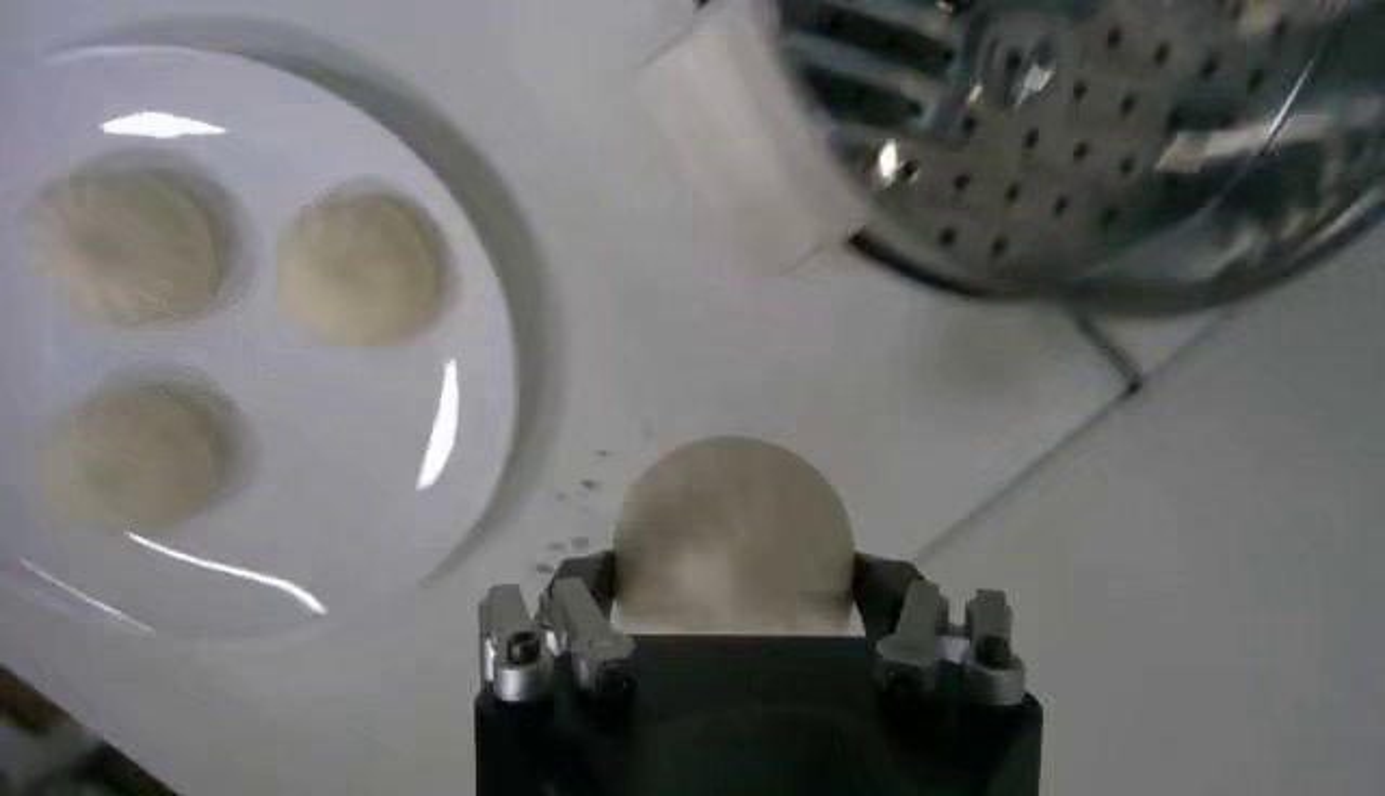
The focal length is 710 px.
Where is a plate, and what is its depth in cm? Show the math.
Position in the image: (377, 427)
Endpoints: (258, 63), (258, 632)
Size in the image = 632 - 63 = 569 px
True size ~ 31.9 cm
Distance from the camera = focal length * true size / size in the image = 710 * 31.9 / 569 = 39.8 cm
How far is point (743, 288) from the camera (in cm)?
43.5
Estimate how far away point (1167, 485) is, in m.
0.52
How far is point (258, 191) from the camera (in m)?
0.37
